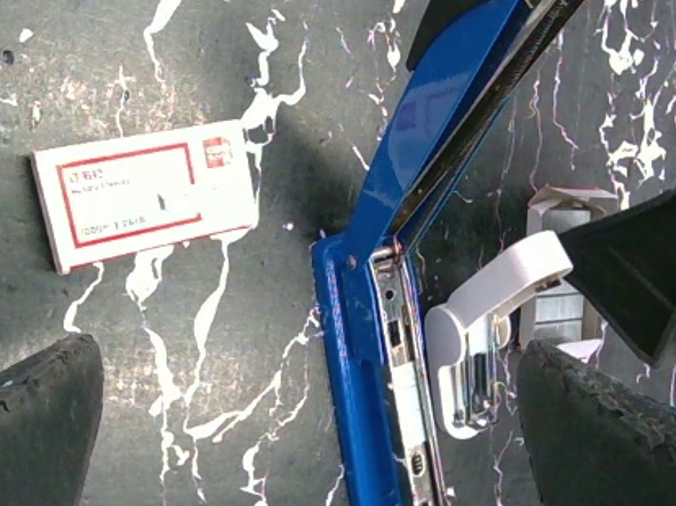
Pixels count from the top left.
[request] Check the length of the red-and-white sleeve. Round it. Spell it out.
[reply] seven centimetres
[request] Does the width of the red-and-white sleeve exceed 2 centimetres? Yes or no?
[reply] yes
